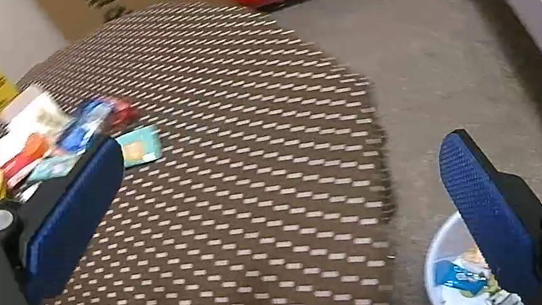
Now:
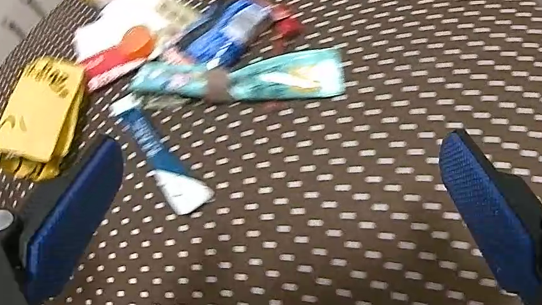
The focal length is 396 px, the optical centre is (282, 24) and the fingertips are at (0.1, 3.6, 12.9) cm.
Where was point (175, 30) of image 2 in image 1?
[54, 132]
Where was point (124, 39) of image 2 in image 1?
[26, 145]
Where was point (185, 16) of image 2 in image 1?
[60, 121]
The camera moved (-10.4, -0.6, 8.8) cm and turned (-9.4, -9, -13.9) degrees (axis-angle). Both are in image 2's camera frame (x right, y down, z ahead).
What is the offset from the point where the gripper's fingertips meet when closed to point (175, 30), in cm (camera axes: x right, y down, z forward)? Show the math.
Match in image 1: (54, 132)
Lens distortion: too large to triangulate
Depth by eye ≈ 29.9 cm
Right of the camera ≈ -8.3 cm
Down from the camera ≈ 0.4 cm
From the fingertips = (right, down, depth) - fingertips = (-8.3, 0.4, 29.9) - (0.1, 3.6, 12.9) = (-8.4, -3.2, 17.0) cm
Would the fingertips close on that exact spot? no
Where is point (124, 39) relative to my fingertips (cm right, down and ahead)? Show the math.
Match in image 1: (26, 145)
Lens distortion: too large to triangulate
Depth by eye ≈ 31.0 cm
Right of the camera ≈ -13.1 cm
Down from the camera ≈ 1.3 cm
From the fingertips = (right, down, depth) - fingertips = (-13.1, 1.3, 31.0) - (0.1, 3.6, 12.9) = (-13.2, -2.3, 18.1) cm
Would the fingertips close on that exact spot? no
